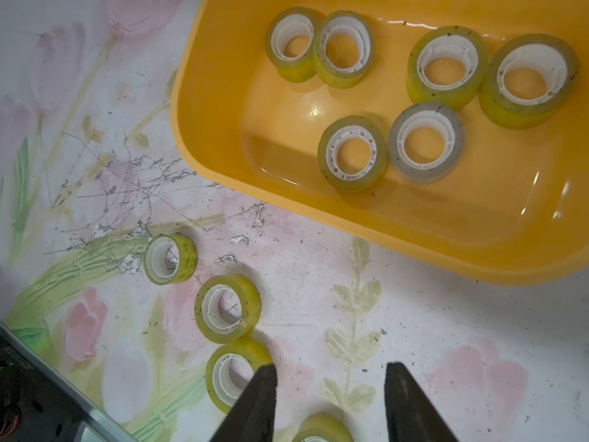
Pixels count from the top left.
### Let me know the depth of the yellow plastic storage box at 490,237. In cm, please.
roughly 16.4 cm

### between the spot at 115,112 and the spot at 330,273 which is further from camera
the spot at 115,112

### Now determine: the spot at 570,45 or the spot at 271,12, which is farther from the camera?
the spot at 271,12

### How much more depth does the spot at 19,71 have than the spot at 457,424? In cm, please.
roughly 21.6 cm

### From this vantage point, how far off is the spot at 280,161? In cm, please.
roughly 22.7 cm

### I'd like to know the distance between the yellow plastic storage box at 490,237 and the spot at 271,12. In cm, please.
roughly 22.7 cm

